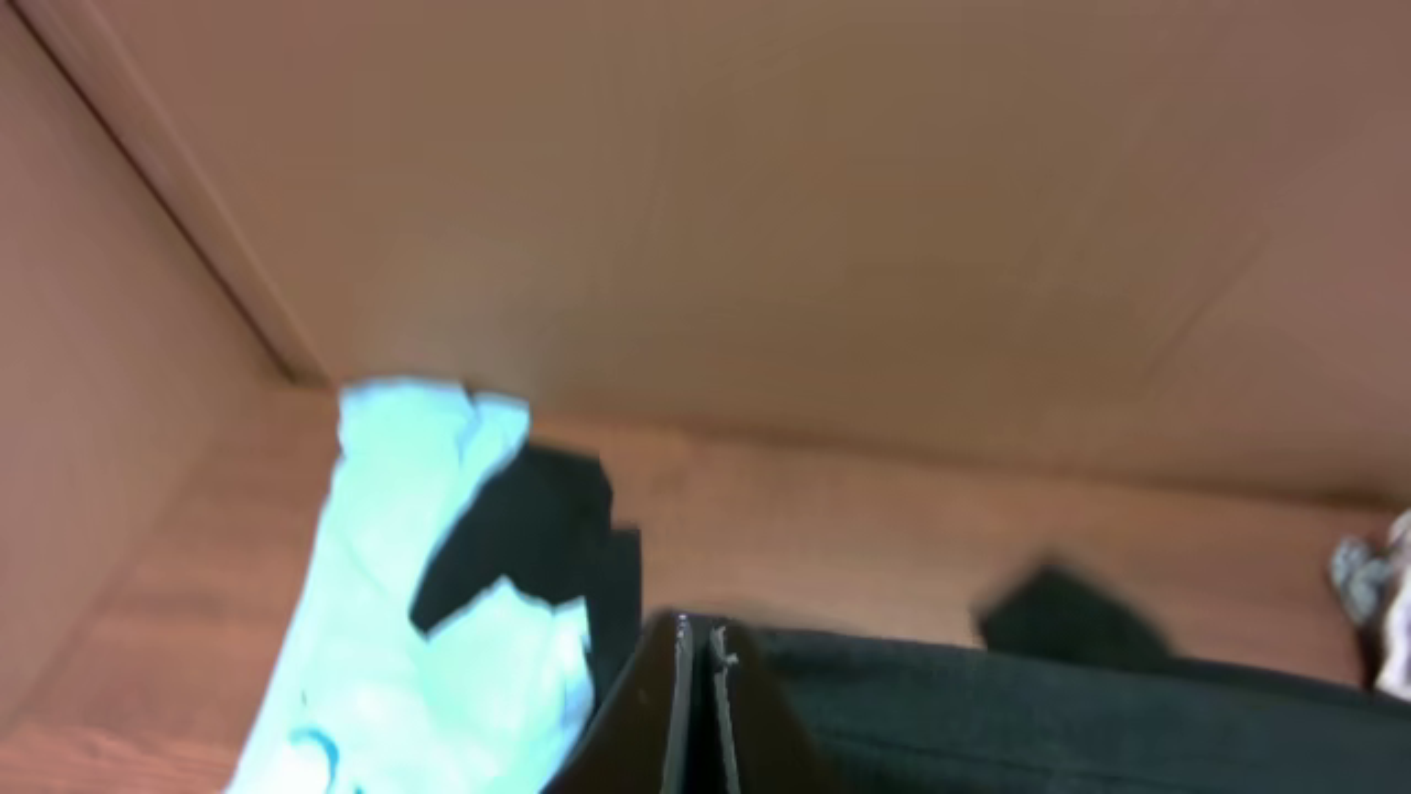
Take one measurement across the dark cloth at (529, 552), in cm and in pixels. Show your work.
Real size ≈ 19.2 cm
Edges: (458, 524), (640, 596)
Size in the image = √((640 − 458)² + (596 − 524)²) = 196 px
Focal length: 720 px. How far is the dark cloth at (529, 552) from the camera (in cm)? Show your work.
Depth = focal length × real size ÷ size in the image = 720 × 19.2 ÷ 196 = 70.5 cm
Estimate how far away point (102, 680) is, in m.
0.593
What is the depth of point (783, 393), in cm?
71.8
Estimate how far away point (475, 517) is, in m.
0.702
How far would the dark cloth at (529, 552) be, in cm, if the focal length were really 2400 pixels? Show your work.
Depth = focal length × real size ÷ size in the image = 2400 × 19.2 ÷ 196 = 235.1 cm
